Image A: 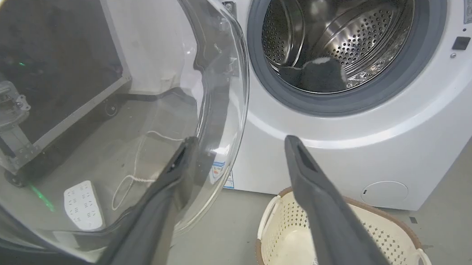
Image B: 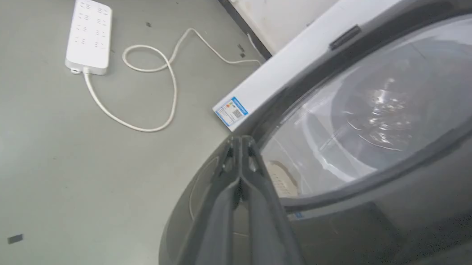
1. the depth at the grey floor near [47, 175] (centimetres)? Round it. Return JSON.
{"value_cm": 45}
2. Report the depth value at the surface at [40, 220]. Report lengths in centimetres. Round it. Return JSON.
{"value_cm": 42}
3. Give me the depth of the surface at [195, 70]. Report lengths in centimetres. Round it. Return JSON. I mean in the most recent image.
{"value_cm": 80}
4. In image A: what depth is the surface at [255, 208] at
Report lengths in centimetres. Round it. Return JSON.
{"value_cm": 67}
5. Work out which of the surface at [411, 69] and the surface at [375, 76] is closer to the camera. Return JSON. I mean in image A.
{"value": "surface at [411, 69]"}
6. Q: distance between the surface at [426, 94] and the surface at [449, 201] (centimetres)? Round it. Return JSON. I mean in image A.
{"value_cm": 46}
